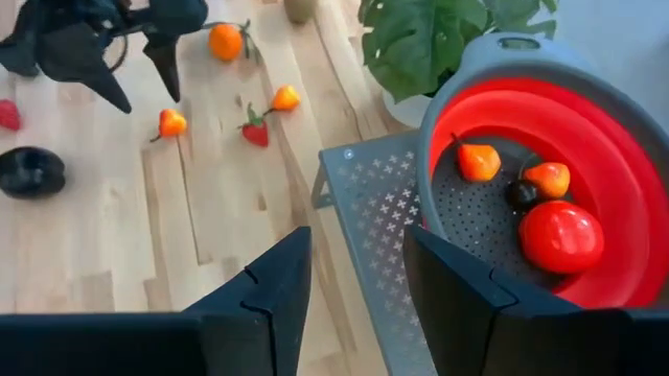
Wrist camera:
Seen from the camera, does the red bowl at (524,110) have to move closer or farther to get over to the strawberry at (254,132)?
farther

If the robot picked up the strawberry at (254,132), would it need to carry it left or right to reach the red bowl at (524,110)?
right

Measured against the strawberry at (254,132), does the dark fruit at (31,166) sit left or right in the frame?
left

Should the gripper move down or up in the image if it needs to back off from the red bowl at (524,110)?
down

